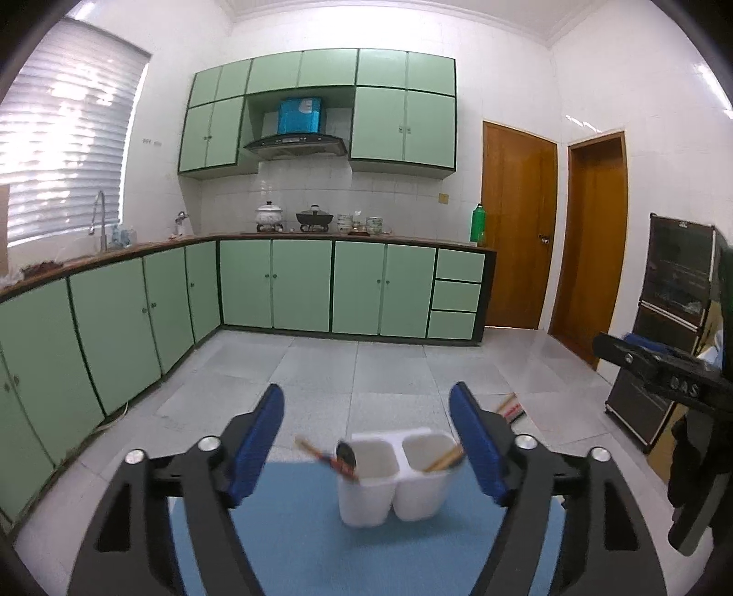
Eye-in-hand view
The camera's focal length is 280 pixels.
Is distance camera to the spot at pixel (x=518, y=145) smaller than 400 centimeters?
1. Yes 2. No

1

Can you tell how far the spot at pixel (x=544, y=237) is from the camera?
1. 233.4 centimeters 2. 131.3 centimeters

1

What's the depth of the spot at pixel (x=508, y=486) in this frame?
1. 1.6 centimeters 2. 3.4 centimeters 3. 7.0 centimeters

3

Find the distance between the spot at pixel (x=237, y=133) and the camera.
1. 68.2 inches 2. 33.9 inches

1

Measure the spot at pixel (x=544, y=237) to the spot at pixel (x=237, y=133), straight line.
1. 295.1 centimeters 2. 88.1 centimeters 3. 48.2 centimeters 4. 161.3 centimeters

1

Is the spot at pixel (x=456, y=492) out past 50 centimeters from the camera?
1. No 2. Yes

1

